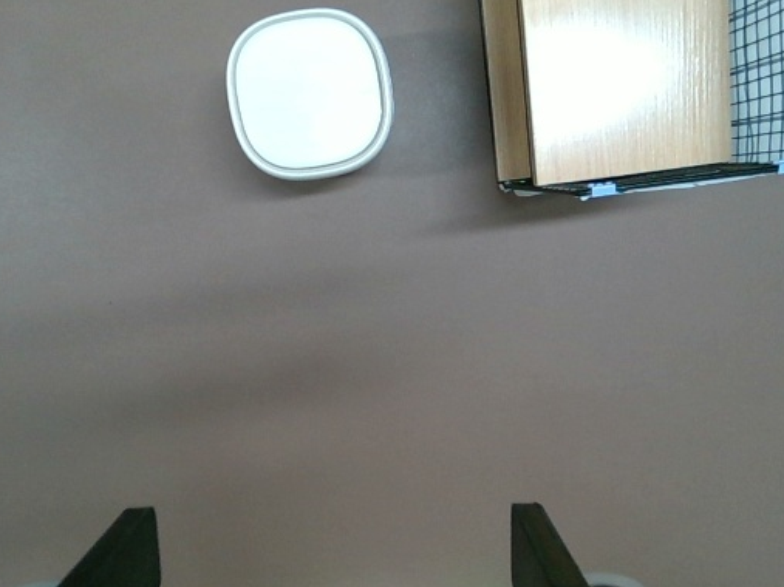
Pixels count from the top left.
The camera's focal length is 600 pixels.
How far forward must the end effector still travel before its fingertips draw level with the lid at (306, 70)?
about 34.9 cm
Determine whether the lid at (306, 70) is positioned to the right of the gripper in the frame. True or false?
false
